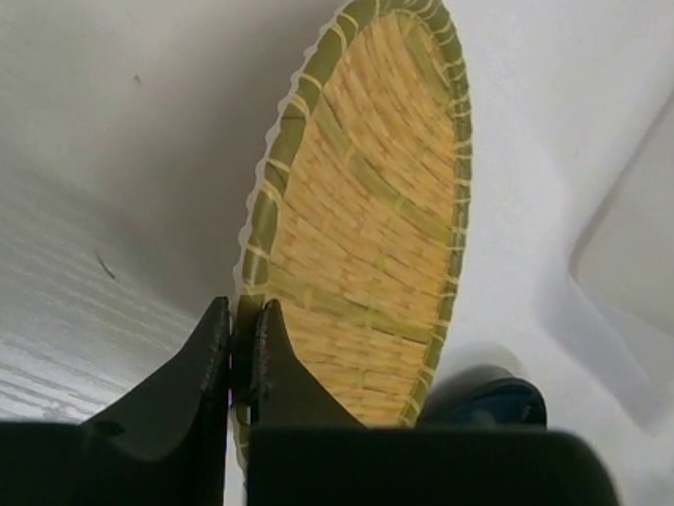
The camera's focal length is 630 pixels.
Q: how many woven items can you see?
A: there's just one woven item.
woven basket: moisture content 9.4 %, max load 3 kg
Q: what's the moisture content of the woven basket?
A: the woven basket's moisture content is 9.4 %.
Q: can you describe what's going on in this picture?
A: a dark gripper is holding an oval woven basket or tray by its edge, tilted up over a pale surface. there's a dark teal object partly hidden at the bottom and something white and translucent off to the right.
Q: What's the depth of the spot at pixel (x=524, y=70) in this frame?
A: About 28.7 cm
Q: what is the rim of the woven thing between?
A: it's between the two dark jaws of the gripper.
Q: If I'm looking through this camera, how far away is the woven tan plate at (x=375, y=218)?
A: About 22.5 cm
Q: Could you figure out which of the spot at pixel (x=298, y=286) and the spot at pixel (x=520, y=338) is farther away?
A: The spot at pixel (x=520, y=338)
